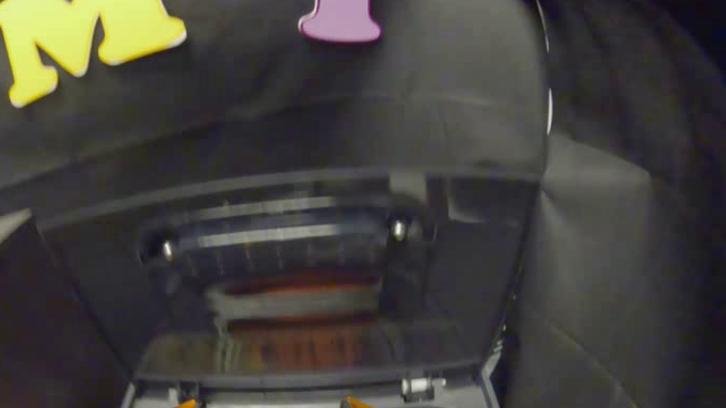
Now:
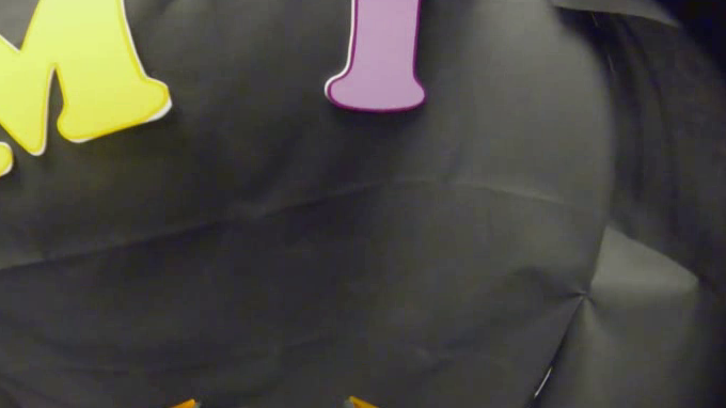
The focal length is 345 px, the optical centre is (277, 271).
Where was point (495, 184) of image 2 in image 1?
[441, 93]
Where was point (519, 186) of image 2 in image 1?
[461, 95]
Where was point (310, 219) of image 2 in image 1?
[292, 120]
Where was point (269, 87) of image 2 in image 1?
[260, 24]
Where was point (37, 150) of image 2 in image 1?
[80, 71]
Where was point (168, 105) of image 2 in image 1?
[183, 35]
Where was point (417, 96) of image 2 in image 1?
[375, 32]
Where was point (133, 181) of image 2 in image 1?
[155, 92]
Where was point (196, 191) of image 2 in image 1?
[204, 98]
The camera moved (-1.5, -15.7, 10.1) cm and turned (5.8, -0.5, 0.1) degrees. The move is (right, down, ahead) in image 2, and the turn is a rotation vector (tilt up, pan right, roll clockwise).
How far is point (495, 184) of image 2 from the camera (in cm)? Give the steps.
In image 1: (441, 93)
Lens distortion: too large to triangulate
Estimated depth ≈ 36.9 cm
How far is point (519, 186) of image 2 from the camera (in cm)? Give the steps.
In image 1: (461, 95)
Lens distortion: too large to triangulate
Estimated depth ≈ 35.5 cm
